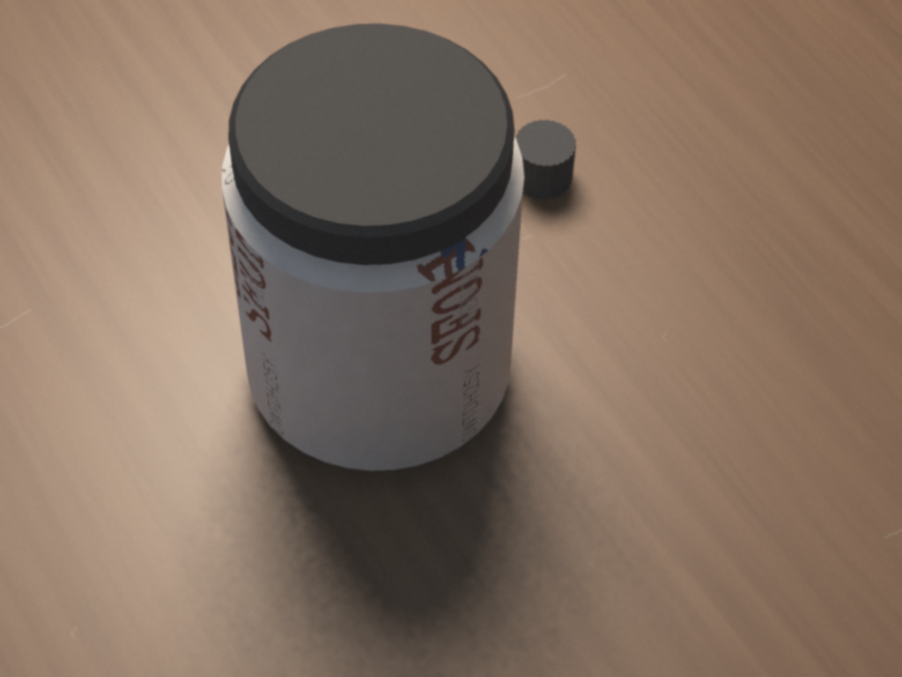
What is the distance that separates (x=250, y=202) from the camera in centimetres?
46.2

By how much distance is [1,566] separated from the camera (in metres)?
0.517

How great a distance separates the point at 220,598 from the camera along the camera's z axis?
0.512 metres

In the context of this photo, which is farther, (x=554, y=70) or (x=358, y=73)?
(x=554, y=70)

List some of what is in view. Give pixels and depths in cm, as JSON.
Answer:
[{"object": "jar", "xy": [374, 242], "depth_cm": 45.0}]

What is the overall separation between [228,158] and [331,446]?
0.090 metres

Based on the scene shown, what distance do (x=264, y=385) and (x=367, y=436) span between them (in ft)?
0.109

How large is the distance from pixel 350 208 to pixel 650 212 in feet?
0.554

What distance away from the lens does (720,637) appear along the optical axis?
507mm

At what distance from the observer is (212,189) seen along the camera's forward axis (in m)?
0.598

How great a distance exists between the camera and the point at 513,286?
20.01 inches

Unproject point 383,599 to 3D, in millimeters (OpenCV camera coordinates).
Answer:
(-19, 72, 512)

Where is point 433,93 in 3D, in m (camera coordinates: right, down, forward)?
(-0.004, -0.062, 0.473)

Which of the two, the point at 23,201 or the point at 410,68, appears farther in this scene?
the point at 23,201

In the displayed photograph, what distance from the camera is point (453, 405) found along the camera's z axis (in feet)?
1.687

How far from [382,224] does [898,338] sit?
7.70 inches

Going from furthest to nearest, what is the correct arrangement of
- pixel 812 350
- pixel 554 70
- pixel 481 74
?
1. pixel 554 70
2. pixel 812 350
3. pixel 481 74

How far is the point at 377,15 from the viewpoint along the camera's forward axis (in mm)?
645
